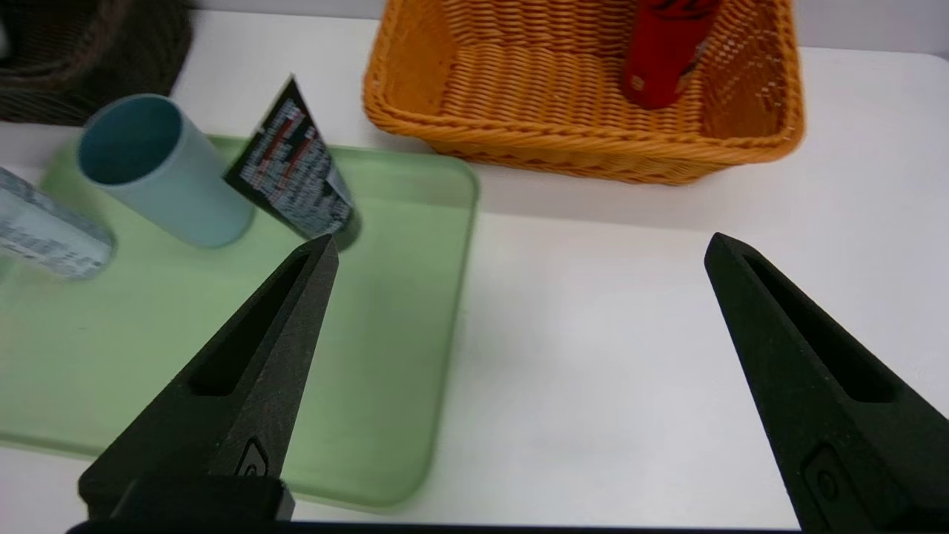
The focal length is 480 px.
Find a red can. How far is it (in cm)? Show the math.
Pixel: (663, 52)
Opposite edges: (632, 33), (694, 59)
Apparent span = √((694 - 632)² + (59 - 33)²) = 67 px
Real span ≈ 4.9 cm
Distance from the camera = focal length · real span / apparent span = 480 · 4.9 / 67 = 35.1 cm
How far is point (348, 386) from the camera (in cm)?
34.2
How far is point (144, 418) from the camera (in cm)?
6.8
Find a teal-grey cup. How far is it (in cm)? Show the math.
Pixel: (167, 174)
Opposite edges: (141, 215), (198, 129)
Apparent span = √((198 - 141)² + (215 - 129)²) = 103 px
Real span ≈ 7.0 cm
Distance from the camera = focal length · real span / apparent span = 480 · 7.0 / 103 = 32.6 cm
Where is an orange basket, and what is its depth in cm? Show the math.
Pixel: (563, 141)
Opposite edges: (362, 92), (802, 92)
Apparent span = 802 - 362 = 440 px
Real span ≈ 29.6 cm
Distance from the camera = focal length · real span / apparent span = 480 · 29.6 / 440 = 32.3 cm
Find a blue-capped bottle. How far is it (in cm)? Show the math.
Pixel: (48, 233)
Opposite edges: (27, 261), (60, 205)
Apparent span = √((60 - 27)² + (261 - 205)²) = 65 px
Real span ≈ 4.5 cm
Distance from the camera = focal length · real span / apparent span = 480 · 4.5 / 65 = 33.2 cm
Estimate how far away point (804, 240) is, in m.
0.370
